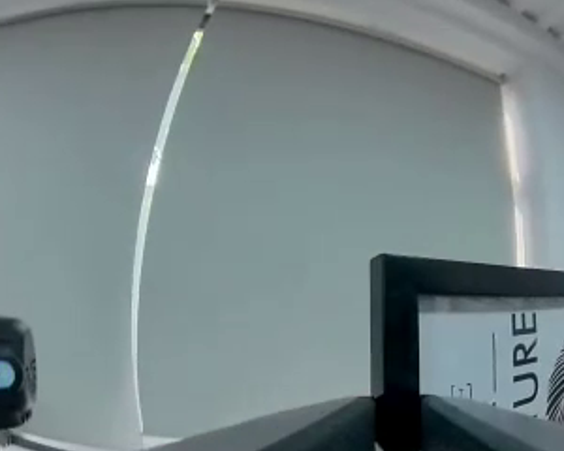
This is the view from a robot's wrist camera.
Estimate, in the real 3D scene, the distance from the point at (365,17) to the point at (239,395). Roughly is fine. 2.1 m
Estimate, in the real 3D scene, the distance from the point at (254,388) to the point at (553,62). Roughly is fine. 2.9 m
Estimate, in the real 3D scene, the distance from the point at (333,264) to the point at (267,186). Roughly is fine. 0.5 m
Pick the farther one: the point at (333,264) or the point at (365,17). the point at (365,17)
